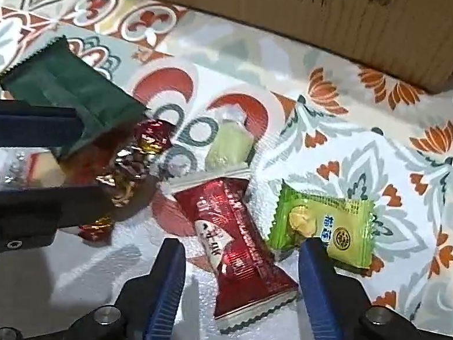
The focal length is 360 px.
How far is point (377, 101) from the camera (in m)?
0.19
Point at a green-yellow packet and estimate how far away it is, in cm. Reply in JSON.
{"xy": [341, 223], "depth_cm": 14.5}
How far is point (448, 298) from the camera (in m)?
0.14
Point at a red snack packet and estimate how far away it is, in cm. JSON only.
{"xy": [254, 287], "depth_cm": 12.9}
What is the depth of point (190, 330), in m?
0.13
